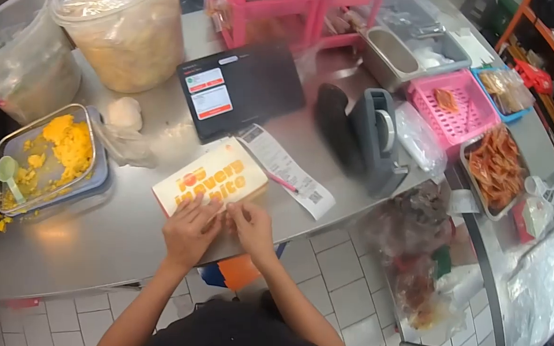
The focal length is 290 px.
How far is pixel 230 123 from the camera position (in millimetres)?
602

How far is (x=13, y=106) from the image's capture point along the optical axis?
43.3 centimetres

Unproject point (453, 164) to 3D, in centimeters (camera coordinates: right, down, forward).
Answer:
(44.5, -1.2, 62.3)

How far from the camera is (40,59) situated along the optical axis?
451 mm

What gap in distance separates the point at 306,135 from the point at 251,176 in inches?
7.79

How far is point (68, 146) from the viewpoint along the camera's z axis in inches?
19.87

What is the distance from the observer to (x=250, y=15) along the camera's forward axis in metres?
0.501

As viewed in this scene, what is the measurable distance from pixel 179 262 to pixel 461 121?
0.774 meters

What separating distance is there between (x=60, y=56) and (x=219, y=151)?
1.459ft

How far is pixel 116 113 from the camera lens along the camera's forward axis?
540 millimetres

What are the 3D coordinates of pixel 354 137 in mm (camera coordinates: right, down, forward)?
(164, -70, 585)

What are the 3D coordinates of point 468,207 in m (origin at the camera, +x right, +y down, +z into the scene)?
(0.483, 0.090, 0.600)

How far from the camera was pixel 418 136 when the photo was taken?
0.618 m

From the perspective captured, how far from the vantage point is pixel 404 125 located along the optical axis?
24.66 inches

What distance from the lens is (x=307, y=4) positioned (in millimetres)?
535

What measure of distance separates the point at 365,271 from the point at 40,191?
1.265 metres
